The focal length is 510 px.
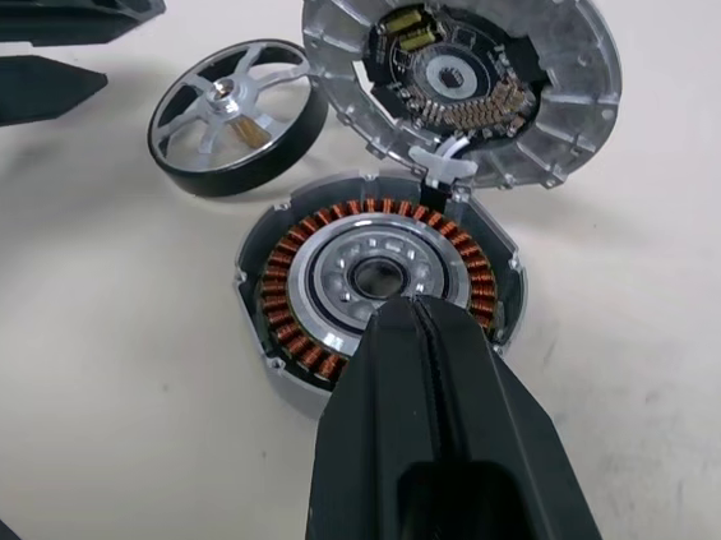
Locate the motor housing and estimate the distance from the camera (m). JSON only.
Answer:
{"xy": [379, 278], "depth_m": 0.174}

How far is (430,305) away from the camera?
8.6 cm

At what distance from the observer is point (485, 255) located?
0.175 meters

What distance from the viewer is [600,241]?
203 millimetres

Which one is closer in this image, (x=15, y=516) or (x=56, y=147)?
(x=15, y=516)

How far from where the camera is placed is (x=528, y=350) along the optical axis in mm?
177

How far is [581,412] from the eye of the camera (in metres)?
0.163

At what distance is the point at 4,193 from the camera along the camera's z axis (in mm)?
225

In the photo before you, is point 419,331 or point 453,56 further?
point 453,56

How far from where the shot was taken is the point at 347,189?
0.630 feet

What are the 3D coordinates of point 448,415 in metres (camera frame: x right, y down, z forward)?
(0.011, 0.018, 0.064)

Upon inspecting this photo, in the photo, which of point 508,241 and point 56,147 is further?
point 56,147

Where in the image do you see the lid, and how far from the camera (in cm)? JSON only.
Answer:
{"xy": [463, 60], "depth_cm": 13.9}

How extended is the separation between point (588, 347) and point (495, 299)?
0.041m

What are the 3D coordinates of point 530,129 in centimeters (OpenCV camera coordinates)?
(5.0, -4.1, 14.6)

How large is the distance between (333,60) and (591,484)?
14.9cm

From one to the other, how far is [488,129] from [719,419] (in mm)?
117

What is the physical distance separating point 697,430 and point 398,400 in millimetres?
142

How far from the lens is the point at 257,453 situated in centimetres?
15.9
